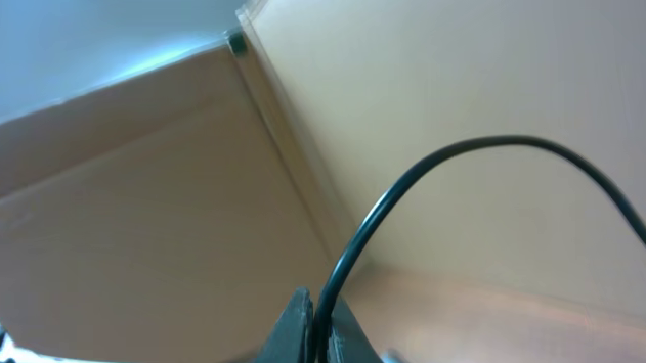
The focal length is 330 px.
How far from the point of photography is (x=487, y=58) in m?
0.459

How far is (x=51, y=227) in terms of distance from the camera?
673 mm

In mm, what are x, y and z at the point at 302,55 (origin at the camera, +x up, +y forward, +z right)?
(292, 769, -47)

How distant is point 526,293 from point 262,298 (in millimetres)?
581

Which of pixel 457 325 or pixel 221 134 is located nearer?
pixel 457 325

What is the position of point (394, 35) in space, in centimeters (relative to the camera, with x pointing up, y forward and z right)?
(24.6, 55.6, 12.0)

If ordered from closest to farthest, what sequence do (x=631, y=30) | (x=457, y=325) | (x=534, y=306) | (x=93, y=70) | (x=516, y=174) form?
(x=631, y=30) < (x=516, y=174) < (x=534, y=306) < (x=457, y=325) < (x=93, y=70)

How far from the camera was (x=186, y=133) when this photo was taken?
800mm

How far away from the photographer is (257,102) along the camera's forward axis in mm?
881

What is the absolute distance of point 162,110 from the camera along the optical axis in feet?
2.567

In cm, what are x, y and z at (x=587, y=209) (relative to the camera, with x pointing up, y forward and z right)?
(-3.8, 45.6, 36.4)

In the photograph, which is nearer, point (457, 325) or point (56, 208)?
point (457, 325)

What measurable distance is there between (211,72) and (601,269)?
2.862 feet

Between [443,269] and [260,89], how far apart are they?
641 mm

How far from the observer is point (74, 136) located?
70.5 cm

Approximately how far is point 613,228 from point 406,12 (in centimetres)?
42.3

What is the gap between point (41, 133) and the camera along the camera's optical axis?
0.682 m

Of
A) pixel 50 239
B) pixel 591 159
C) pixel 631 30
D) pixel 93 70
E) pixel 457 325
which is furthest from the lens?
pixel 93 70

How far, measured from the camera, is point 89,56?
1.539 metres

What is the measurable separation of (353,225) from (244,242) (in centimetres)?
31.9

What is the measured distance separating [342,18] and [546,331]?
0.628 metres

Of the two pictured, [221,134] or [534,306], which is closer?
[534,306]

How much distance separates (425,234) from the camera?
74.9 cm
